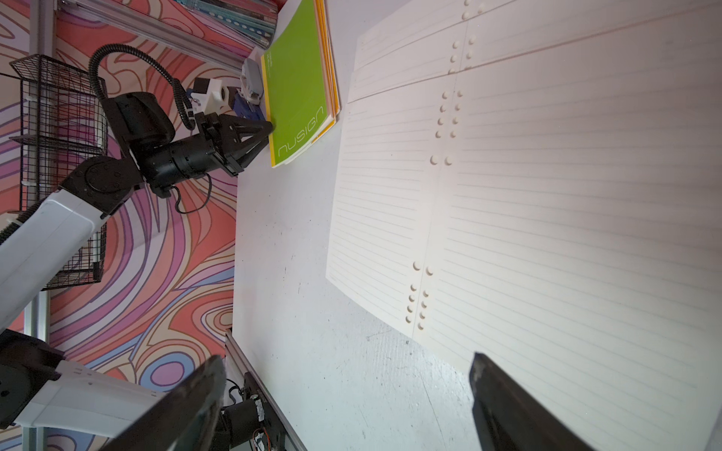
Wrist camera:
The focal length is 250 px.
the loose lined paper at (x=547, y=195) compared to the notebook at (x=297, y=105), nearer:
The loose lined paper.
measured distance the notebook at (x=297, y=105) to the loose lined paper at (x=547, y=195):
349 mm.
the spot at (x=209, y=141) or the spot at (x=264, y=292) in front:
The spot at (x=209, y=141).
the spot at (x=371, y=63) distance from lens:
288 mm.
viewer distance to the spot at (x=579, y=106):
148 mm.
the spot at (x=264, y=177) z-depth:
542 mm.
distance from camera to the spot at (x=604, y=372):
138 mm.
